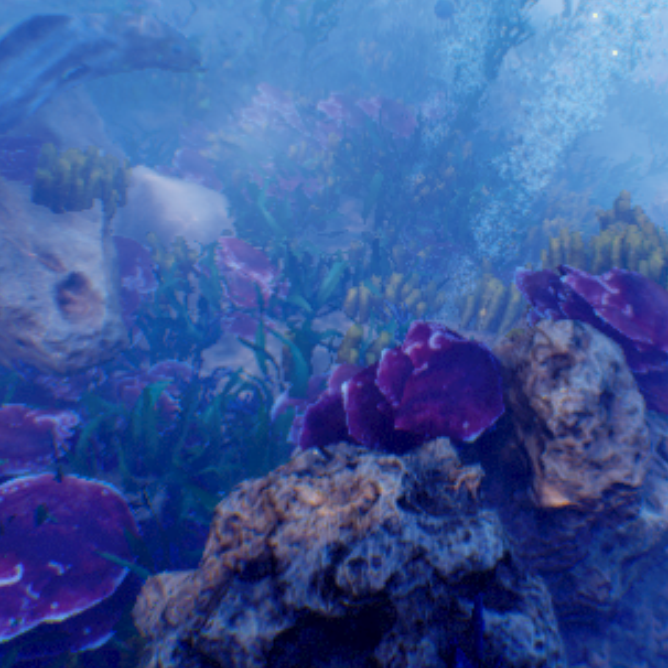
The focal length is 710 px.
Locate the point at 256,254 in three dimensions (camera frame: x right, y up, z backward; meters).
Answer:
(-0.91, 1.03, -8.82)

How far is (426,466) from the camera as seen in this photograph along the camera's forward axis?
147 inches

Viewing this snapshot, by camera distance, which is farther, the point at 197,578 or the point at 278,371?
the point at 278,371

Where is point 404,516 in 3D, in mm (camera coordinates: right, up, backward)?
(311, -731, -3059)

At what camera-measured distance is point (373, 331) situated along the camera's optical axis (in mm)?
8603

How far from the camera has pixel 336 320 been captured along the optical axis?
8865 millimetres

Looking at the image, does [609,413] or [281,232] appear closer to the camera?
[609,413]

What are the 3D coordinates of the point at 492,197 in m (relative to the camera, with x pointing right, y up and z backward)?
(2.70, 2.34, -11.48)

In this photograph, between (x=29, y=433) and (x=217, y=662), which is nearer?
(x=217, y=662)

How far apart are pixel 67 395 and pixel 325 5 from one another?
8.29m

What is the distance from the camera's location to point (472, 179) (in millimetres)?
10868

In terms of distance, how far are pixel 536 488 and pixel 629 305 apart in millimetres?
1701

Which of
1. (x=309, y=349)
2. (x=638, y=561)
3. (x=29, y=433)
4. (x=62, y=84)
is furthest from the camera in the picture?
(x=62, y=84)

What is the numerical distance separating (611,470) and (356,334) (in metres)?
3.30

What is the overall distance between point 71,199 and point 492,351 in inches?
210

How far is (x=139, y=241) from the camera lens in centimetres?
966

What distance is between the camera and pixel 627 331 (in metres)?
4.85

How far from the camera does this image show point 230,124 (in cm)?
1288

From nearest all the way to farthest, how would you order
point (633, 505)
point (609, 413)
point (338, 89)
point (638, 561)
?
1. point (609, 413)
2. point (633, 505)
3. point (638, 561)
4. point (338, 89)

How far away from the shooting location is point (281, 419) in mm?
6629

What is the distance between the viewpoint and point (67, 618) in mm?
4566

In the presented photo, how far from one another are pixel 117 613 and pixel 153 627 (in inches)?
40.7

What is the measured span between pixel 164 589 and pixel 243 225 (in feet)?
22.0
